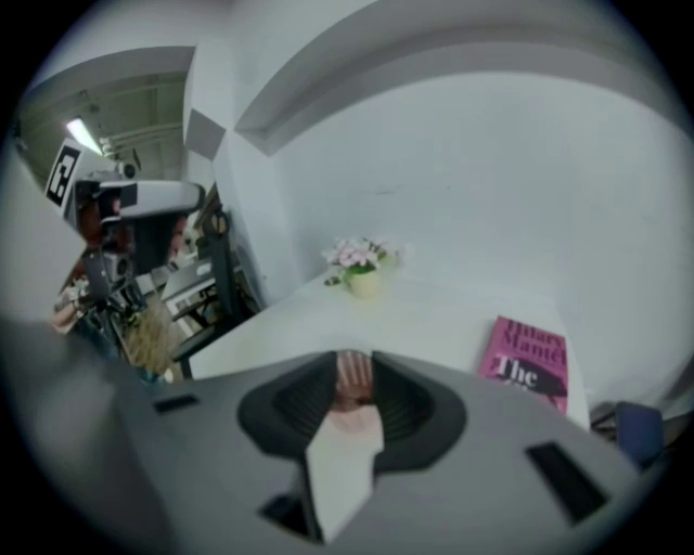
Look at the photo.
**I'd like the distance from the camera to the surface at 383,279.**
approx. 559 millimetres

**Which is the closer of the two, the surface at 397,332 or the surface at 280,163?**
the surface at 397,332

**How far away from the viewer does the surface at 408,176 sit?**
approx. 384 millimetres

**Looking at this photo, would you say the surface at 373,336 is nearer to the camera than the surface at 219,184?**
yes

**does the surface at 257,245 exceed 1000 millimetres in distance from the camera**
no

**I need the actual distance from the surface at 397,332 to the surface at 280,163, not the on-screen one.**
approx. 831 millimetres

